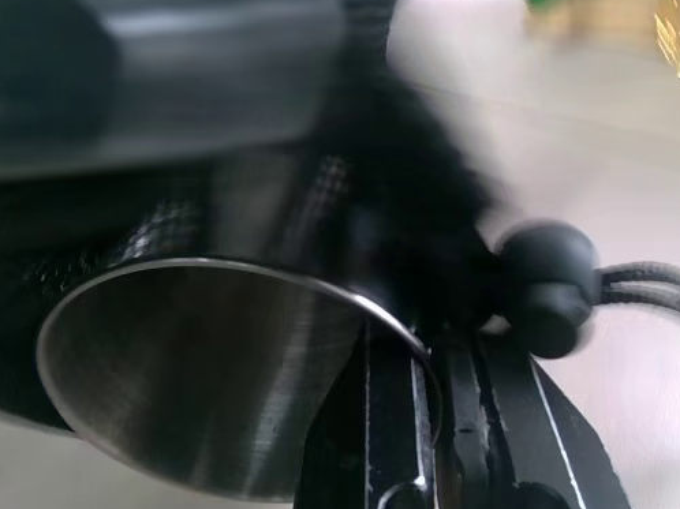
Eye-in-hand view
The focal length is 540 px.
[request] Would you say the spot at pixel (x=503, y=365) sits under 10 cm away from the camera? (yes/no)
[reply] yes
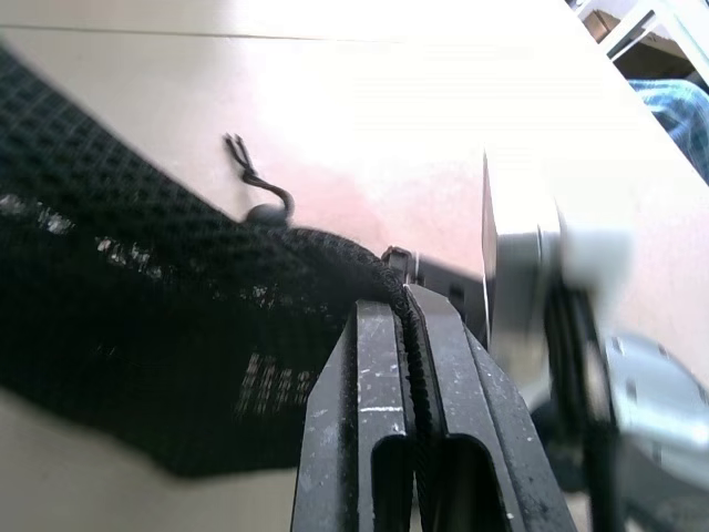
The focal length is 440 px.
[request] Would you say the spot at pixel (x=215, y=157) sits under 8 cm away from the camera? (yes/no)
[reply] no
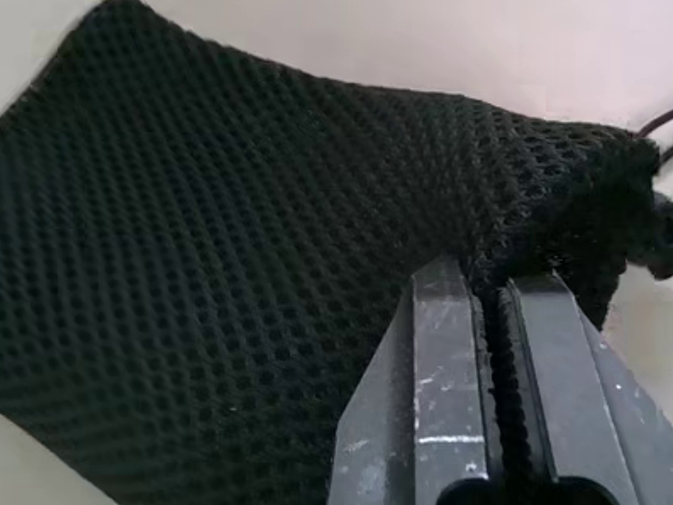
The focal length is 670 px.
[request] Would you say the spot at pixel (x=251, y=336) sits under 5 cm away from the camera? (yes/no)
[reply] no
